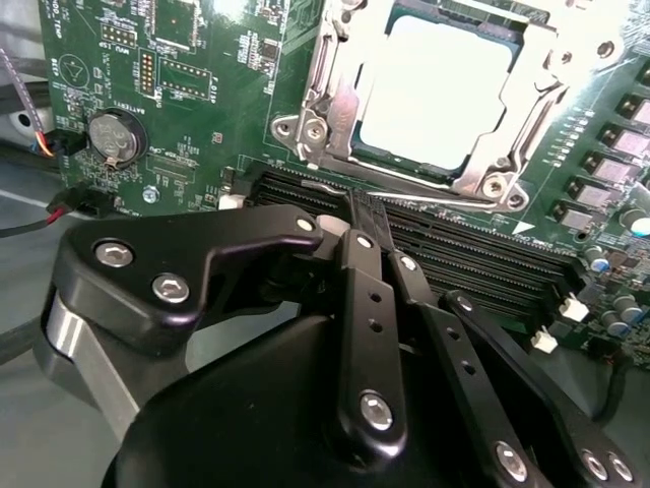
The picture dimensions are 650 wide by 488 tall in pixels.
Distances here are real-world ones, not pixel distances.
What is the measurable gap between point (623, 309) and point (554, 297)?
0.033m

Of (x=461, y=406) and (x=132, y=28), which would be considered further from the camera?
(x=132, y=28)

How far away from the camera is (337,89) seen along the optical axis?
0.137 meters

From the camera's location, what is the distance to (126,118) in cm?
15.7

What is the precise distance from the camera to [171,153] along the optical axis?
167mm

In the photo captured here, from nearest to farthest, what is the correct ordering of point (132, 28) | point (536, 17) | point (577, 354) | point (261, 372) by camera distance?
point (261, 372)
point (536, 17)
point (132, 28)
point (577, 354)

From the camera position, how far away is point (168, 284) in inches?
2.91

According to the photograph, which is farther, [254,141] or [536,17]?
[254,141]

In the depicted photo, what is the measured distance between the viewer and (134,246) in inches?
3.08

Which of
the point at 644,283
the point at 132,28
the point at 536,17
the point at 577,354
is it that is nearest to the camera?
the point at 536,17

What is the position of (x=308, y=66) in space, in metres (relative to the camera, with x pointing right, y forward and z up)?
(-0.006, 0.141, 0.061)

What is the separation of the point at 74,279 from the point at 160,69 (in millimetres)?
108

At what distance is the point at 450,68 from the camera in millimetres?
128

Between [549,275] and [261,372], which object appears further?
[549,275]

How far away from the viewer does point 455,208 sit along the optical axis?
0.530 ft

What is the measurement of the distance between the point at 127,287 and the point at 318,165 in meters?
0.101

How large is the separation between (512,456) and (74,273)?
0.080 meters

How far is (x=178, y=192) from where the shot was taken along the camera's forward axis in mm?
177

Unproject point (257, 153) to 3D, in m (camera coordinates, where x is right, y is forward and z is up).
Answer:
(-0.027, 0.161, 0.036)

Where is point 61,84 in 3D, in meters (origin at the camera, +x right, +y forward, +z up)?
(-0.105, 0.158, 0.062)

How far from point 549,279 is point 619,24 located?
0.094 meters

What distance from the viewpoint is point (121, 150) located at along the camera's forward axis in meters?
0.164

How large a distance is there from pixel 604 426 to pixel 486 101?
0.450 feet
